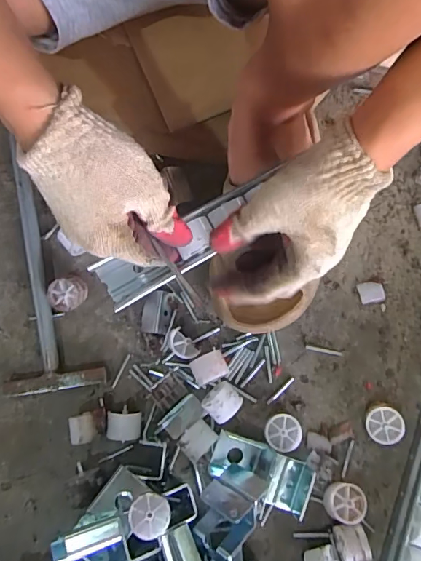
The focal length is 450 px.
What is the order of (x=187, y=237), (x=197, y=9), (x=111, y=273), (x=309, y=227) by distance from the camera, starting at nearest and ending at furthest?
(x=309, y=227) < (x=187, y=237) < (x=111, y=273) < (x=197, y=9)

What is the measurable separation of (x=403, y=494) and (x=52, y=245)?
43.9 cm

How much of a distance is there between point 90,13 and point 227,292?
30.8cm

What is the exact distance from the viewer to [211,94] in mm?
506

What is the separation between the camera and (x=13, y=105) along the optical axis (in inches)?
10.66

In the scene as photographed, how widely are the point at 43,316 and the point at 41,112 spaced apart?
0.249 metres

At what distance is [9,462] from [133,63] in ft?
1.473

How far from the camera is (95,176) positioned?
0.957 ft

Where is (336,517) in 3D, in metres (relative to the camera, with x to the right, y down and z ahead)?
(0.116, 0.219, 0.418)

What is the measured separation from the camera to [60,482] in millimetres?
457

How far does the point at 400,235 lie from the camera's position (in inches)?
19.45

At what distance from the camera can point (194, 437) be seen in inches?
16.81

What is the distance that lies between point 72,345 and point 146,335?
0.079 metres

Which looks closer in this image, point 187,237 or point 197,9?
point 187,237

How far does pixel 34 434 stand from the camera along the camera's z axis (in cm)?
46.4

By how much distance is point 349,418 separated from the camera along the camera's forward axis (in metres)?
0.463

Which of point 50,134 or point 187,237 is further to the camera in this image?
point 187,237

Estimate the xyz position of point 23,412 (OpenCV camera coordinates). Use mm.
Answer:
(-192, 136, 468)

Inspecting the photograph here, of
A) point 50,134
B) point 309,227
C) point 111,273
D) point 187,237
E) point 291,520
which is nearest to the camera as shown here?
point 50,134

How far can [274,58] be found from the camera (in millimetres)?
334

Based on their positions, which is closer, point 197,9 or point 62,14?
point 62,14

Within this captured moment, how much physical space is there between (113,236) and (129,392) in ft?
0.698

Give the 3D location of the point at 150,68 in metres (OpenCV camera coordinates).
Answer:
(-0.067, -0.238, 0.506)
